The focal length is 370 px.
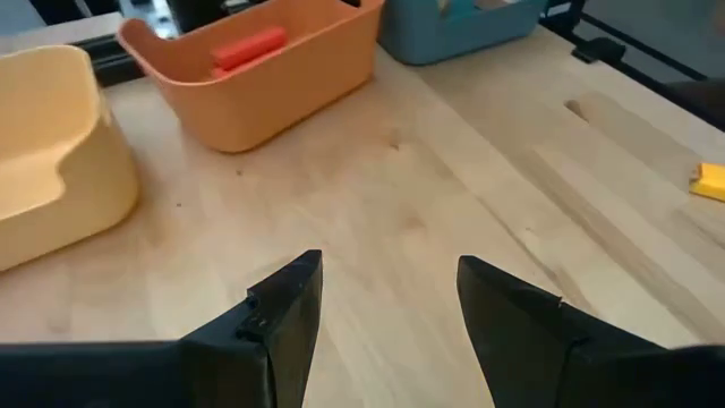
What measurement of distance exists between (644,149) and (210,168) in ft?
1.202

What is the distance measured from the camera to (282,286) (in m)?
0.081

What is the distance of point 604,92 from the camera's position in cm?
35.5

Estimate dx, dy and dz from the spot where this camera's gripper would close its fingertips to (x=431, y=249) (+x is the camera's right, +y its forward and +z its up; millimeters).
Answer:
(35, 144, -10)

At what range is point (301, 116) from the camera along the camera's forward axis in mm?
329

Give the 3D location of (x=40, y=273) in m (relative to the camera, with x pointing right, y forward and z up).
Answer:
(-0.224, 0.250, -0.045)

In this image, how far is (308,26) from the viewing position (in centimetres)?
40.5

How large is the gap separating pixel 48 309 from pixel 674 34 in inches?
103.33

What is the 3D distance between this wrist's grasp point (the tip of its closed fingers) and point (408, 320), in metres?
0.125

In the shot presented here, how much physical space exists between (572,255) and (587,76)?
225 millimetres

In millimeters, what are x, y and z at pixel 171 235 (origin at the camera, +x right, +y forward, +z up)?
(-142, 267, -20)

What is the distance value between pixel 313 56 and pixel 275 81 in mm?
37

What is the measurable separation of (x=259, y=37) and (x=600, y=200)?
0.348 metres

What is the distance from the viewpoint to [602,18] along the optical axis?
6.604 feet

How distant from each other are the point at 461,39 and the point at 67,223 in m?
0.375

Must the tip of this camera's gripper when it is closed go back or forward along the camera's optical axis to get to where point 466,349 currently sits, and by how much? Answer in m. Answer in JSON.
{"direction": "forward", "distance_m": 0.102}

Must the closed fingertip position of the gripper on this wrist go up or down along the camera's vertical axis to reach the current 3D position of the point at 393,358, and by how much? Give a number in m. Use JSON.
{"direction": "down", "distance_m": 0.068}

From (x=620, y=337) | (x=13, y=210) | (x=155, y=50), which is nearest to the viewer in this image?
(x=620, y=337)

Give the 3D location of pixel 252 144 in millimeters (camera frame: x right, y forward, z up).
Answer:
(-96, 309, 53)

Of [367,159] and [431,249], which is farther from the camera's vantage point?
[367,159]

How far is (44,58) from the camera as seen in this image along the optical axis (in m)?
0.280

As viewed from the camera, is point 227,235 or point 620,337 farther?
point 227,235

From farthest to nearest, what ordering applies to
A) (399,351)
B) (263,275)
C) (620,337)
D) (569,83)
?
1. (569,83)
2. (263,275)
3. (399,351)
4. (620,337)

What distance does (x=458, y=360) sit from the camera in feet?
0.684

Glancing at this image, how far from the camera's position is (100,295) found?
0.782 feet

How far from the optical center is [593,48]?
394 millimetres

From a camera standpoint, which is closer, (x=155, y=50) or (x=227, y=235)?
(x=227, y=235)
